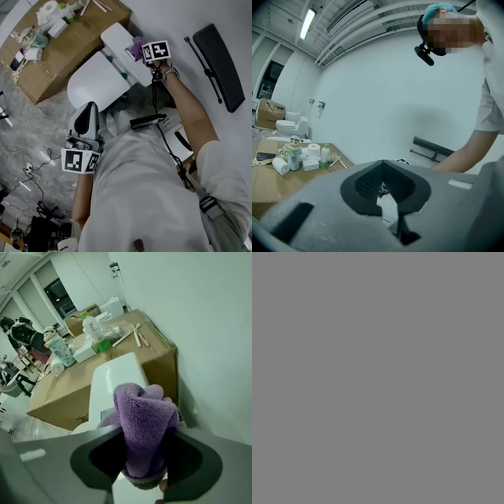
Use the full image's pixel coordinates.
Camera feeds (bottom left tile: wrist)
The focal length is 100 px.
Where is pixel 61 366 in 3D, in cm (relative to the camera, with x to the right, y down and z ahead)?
(-36.6, -6.2, 55.4)

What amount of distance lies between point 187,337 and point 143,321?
0.39 m

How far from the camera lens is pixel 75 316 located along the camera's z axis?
237.5 cm

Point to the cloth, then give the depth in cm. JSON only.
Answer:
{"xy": [142, 419], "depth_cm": 7.7}

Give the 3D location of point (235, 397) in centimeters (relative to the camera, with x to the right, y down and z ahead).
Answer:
(17.2, 3.4, 10.7)

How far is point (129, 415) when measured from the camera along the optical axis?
7.9 cm

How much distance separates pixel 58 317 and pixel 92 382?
4.47 meters

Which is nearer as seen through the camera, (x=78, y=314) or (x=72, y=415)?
(x=72, y=415)

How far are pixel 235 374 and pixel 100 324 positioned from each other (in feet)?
1.64

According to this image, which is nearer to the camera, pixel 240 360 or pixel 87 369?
pixel 240 360

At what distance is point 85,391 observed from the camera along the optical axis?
1.369 feet

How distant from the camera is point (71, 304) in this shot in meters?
3.20

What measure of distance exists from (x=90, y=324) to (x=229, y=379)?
0.49 meters

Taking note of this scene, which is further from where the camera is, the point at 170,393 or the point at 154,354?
the point at 170,393

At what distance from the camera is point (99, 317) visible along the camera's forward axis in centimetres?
179.0

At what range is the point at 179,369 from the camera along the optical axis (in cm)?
36.4

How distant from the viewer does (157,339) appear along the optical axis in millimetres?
378

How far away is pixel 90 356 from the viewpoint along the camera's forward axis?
0.52 meters
